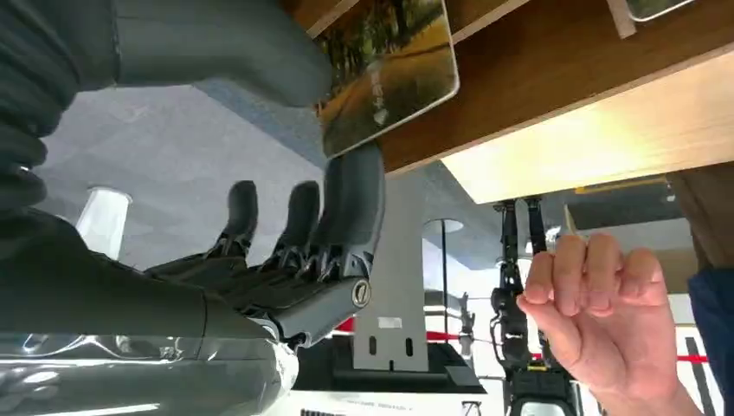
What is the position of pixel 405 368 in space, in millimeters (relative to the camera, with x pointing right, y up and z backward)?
(102, -428, -1010)

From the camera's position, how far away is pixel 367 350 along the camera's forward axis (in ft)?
3.40

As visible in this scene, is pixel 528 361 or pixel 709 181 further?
pixel 528 361

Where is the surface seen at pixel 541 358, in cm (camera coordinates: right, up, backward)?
(80.4, -68.5, -172.3)

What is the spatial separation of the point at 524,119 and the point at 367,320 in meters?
1.03

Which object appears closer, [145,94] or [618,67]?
[618,67]

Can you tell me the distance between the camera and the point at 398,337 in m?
1.05

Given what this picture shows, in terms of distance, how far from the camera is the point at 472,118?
0.408ft

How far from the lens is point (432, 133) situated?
13.5 centimetres

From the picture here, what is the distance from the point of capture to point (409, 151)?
5.46 inches

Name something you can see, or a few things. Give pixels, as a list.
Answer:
- card (389, 74)

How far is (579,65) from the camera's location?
0.10m

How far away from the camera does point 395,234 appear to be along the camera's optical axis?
47.86 inches

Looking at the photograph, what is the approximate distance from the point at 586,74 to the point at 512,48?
0.03 m

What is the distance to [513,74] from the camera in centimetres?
11.9

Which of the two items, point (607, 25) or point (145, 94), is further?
point (145, 94)

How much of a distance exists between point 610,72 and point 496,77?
3.5 centimetres
